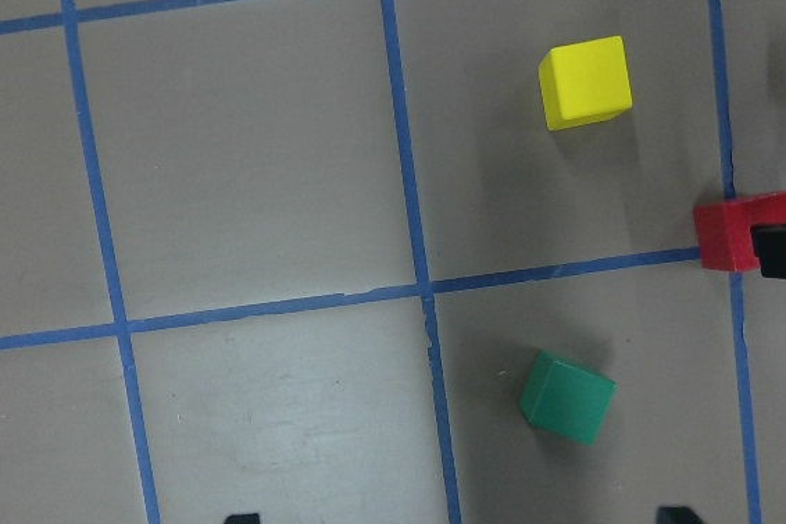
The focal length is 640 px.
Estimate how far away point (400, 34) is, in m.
0.483
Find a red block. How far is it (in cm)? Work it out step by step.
Position in the image: (733, 228)
Edge pixels: (741, 198), (752, 270)
Apparent size = √((752 - 741)² + (270 - 198)²) = 73 px
True size ≈ 5.0 cm
Distance from the camera = focal length · true size / apparent size = 640 · 5.0 / 73 = 43.8 cm
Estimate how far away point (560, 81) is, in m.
0.438
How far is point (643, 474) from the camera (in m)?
0.514
